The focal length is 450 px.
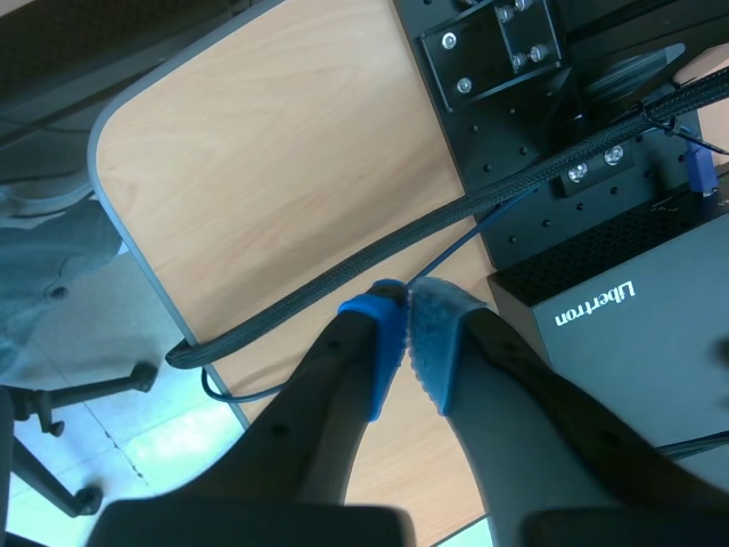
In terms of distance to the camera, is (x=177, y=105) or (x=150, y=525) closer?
(x=150, y=525)

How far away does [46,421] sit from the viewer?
99.5 centimetres

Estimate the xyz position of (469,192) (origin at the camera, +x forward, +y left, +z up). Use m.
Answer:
(0.307, -0.069, 0.062)

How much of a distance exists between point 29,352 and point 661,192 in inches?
50.51

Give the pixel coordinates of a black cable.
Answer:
(332, 277)

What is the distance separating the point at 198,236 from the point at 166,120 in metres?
0.081

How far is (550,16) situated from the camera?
25.3 centimetres

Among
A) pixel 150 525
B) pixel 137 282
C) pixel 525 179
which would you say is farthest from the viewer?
pixel 137 282

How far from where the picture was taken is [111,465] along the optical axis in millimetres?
1177

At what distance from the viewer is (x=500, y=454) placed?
87 mm

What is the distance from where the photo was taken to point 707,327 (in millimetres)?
313

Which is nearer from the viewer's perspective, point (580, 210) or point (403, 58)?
point (403, 58)

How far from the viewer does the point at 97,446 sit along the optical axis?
1.154 metres

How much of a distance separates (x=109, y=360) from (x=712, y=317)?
3.893ft

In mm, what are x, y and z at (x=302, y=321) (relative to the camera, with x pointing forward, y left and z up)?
(356, 52, -31)

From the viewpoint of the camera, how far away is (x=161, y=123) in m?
0.301

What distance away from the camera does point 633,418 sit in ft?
1.078

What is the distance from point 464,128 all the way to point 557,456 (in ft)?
0.962
